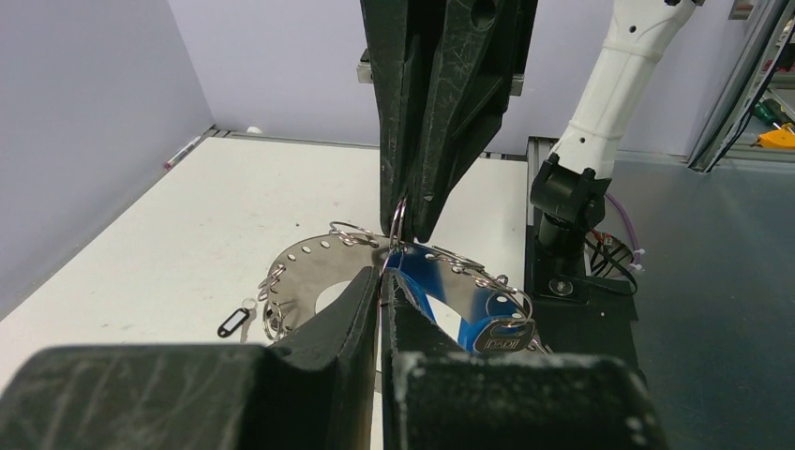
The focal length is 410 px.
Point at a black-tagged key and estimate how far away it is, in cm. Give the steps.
Position in the image: (503, 337)
Endpoints: (478, 336), (532, 336)
Size in the image = 532 − 478 = 54 px
True size ≈ 2.2 cm
Distance from the camera = focal length × true size / size in the image = 410 × 2.2 / 54 = 16.7 cm
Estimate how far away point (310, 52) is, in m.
0.81
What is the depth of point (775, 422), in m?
0.41
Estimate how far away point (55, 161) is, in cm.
64.7
